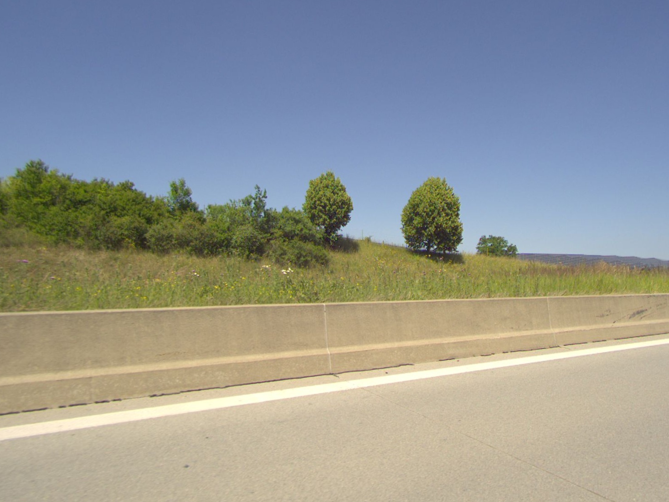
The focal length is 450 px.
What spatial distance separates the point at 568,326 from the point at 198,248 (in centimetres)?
2805

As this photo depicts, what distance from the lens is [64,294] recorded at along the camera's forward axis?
5.87 metres

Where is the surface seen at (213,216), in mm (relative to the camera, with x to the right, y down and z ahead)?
(-9741, -2687, 36393)

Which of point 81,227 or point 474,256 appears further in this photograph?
point 474,256

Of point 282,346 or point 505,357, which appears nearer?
point 282,346

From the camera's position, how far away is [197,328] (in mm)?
5387

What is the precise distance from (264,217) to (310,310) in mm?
31429

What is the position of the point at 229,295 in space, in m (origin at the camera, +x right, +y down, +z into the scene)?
(-1.44, 0.58, 6.14)

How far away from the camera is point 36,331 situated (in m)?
4.52

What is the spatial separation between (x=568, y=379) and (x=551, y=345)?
267 centimetres

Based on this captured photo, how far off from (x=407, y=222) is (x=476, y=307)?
125 feet

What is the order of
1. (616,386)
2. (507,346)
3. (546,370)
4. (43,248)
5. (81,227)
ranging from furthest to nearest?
(81,227) > (43,248) > (507,346) > (546,370) > (616,386)

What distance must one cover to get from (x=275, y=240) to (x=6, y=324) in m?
32.1

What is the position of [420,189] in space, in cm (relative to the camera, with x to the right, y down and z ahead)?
(851, -579, 4472)

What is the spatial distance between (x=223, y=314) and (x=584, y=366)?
5228 mm

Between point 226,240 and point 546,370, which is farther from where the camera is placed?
point 226,240

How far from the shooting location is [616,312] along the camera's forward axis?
10.1 m

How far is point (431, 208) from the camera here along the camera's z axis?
43884 mm

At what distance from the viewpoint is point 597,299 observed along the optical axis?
31.8ft

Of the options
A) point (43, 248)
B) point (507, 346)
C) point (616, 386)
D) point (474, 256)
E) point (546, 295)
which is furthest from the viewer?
point (474, 256)

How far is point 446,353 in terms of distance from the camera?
7206 mm

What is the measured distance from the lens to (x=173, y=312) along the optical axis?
517 cm

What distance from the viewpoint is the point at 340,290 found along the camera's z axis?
8357 millimetres
